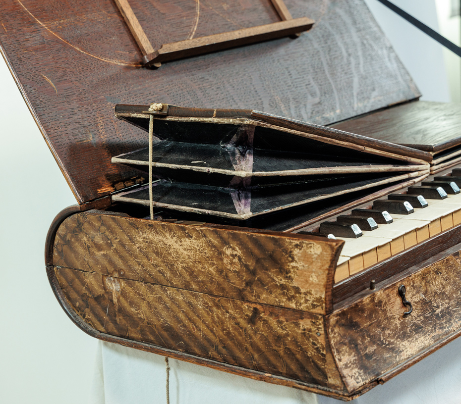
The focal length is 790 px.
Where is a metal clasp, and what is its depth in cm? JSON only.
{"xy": [405, 300], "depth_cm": 81.6}
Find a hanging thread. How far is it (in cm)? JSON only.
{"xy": [150, 165], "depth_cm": 88.1}
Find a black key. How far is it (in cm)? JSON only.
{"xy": [341, 229], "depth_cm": 85.9}
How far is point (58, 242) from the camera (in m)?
0.951
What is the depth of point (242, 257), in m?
0.782
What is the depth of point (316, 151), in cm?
90.8
